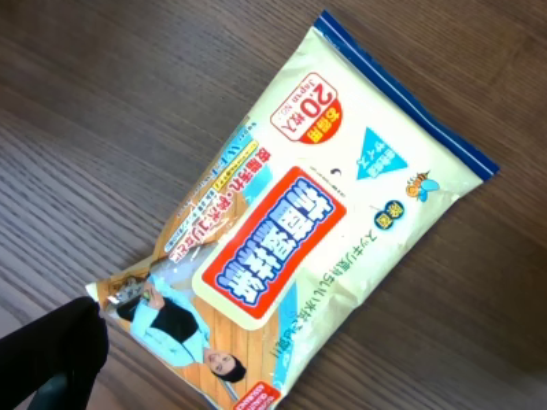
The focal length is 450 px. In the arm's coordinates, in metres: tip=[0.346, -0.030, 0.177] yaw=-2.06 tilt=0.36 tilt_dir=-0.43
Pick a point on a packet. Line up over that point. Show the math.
Packet: pixel (337, 172)
Where the gripper would land: (332, 196)
Gap right in the picture ≈ 0.003 m
Gap up in the picture ≈ 0.014 m
Picture right, in the arm's axes = (cos(yaw), sin(yaw)) = (cos(-2.06), sin(-2.06)) = (-0.470, -0.883)
Picture up, in the arm's axes = (-sin(yaw), cos(yaw)) = (0.883, -0.470)
Move = gap right × picture right + gap up × picture up = 0.003 × (-0.470, -0.883) + 0.014 × (0.883, -0.470) = (0.011, -0.009) m
Goal = tip + move = (0.346, -0.030) + (0.011, -0.009) = (0.357, -0.039) m
Length of the move = √(0.011² + (-0.009)²) = 0.014 m
Already lined up (within 0.02 m)? 0.014 < 0.02, so yes
